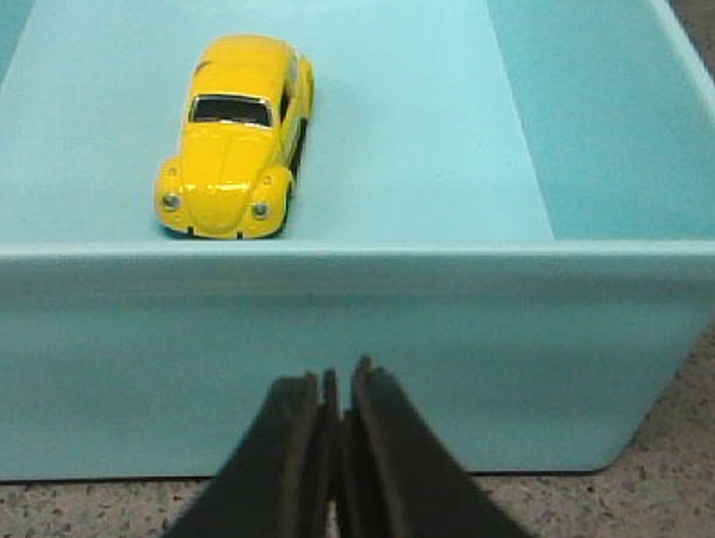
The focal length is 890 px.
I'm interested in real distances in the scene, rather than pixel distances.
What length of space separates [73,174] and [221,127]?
69 millimetres

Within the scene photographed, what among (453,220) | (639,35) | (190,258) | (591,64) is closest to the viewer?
(190,258)

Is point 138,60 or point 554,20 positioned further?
point 138,60

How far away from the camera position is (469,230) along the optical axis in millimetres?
327

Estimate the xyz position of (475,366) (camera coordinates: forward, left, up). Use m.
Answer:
(0.213, -0.028, -0.023)

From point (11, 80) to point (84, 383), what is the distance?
215 mm

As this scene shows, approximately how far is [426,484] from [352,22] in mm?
360

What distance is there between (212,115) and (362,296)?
14.7 cm

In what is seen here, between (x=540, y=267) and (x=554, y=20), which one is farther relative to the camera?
(x=554, y=20)

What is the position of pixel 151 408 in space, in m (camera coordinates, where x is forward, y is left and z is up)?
(0.222, 0.051, -0.035)

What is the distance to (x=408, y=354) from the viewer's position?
20.8 cm

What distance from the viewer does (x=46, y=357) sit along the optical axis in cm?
20.2

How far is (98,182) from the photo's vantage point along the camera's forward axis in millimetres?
337

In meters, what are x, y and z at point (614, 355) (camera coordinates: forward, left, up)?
(0.212, -0.060, -0.020)

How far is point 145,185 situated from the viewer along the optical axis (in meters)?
0.34

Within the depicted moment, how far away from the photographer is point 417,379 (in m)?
0.22

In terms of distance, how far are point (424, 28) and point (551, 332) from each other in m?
0.25

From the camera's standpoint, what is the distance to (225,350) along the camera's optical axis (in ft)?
0.67

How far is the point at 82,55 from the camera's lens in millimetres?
393

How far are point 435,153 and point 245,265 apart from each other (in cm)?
19.2

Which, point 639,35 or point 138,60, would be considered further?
point 138,60

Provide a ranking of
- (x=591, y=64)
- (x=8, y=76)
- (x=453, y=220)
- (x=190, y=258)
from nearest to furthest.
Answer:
(x=190, y=258)
(x=591, y=64)
(x=453, y=220)
(x=8, y=76)

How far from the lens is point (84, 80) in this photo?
14.98 inches
